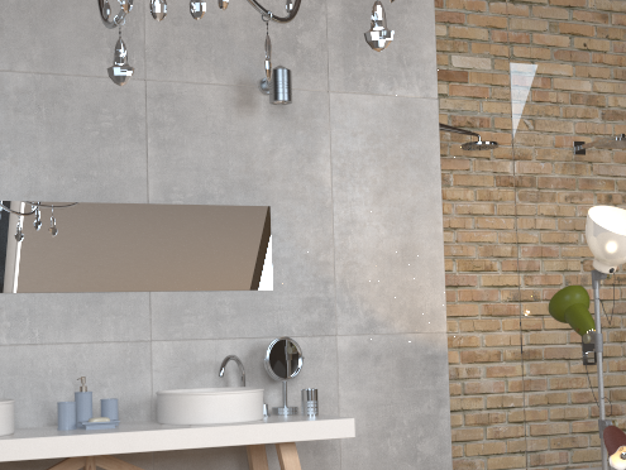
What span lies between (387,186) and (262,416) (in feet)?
4.41

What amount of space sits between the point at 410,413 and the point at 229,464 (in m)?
0.91

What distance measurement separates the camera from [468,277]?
232 inches

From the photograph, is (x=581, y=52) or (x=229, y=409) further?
(x=581, y=52)

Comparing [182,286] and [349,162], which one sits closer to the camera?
[182,286]

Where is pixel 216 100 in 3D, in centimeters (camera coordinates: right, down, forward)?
(-43, -60, 500)

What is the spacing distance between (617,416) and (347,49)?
208 centimetres

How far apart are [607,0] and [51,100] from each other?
251 centimetres

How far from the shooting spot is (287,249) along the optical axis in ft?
16.6

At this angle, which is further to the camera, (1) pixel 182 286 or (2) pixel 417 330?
(2) pixel 417 330

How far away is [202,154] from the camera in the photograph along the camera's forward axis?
495cm

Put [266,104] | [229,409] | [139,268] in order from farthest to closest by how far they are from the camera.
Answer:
[266,104]
[139,268]
[229,409]

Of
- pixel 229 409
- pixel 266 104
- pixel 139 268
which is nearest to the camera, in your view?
pixel 229 409

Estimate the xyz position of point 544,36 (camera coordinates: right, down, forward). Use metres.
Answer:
(1.02, -0.87, 4.95)

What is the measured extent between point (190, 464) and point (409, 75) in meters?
2.10

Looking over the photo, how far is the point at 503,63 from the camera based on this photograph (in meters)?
6.11

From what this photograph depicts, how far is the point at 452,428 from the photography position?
227 inches

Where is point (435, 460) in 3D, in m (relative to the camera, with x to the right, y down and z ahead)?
(0.58, 1.06, 5.24)

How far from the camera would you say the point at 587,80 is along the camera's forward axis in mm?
5018

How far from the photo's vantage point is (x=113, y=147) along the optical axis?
480 centimetres

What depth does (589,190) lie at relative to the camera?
496 cm

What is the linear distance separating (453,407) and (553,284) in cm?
120

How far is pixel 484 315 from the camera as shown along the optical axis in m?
5.92
